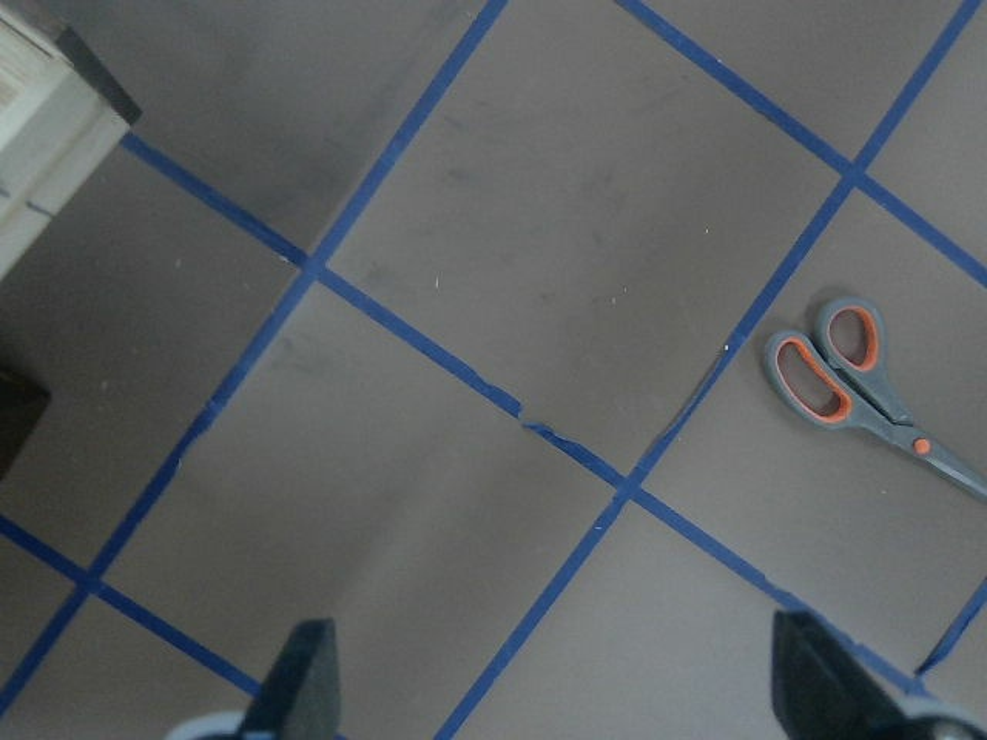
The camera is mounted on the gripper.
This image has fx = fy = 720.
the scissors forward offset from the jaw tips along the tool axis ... 0.290 metres
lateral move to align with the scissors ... right 0.208 metres
